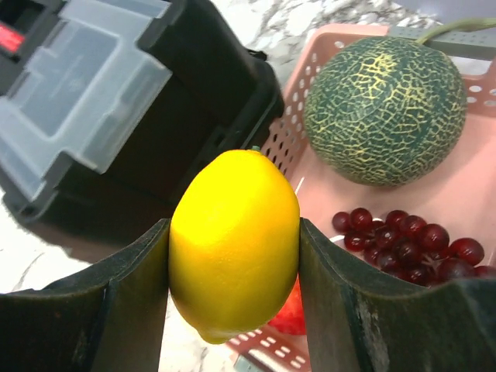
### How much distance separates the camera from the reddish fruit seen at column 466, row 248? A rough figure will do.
~205 millimeters

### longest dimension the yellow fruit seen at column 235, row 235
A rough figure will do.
~79 millimeters

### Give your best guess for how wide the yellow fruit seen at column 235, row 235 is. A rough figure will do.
~52 millimeters

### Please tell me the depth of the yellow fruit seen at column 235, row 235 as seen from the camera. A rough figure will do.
~112 millimeters

